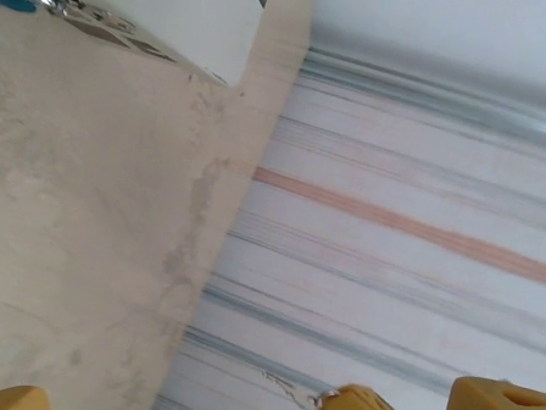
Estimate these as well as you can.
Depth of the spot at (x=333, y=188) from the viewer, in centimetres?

83.4

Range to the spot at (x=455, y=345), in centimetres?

74.4

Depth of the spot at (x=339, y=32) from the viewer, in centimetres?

92.1

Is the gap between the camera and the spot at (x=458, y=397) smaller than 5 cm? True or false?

false

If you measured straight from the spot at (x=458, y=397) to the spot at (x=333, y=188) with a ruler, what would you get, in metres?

0.750

